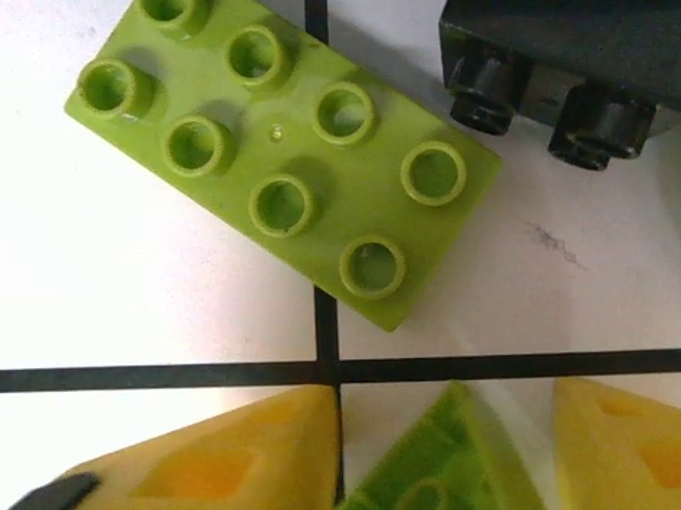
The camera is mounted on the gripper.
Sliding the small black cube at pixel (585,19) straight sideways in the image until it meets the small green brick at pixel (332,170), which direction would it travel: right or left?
Left.

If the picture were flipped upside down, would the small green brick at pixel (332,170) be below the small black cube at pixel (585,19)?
No.

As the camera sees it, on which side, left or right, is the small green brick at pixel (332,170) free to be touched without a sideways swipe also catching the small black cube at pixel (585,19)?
Left.

